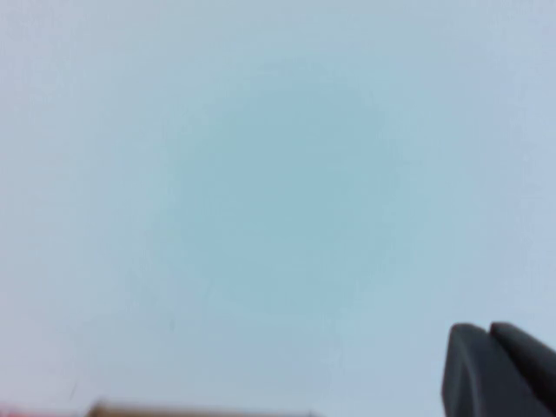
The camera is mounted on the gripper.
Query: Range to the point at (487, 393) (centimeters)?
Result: 8.5
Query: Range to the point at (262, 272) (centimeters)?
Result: 53.8
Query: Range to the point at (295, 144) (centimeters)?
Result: 49.7
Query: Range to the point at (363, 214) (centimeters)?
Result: 50.8
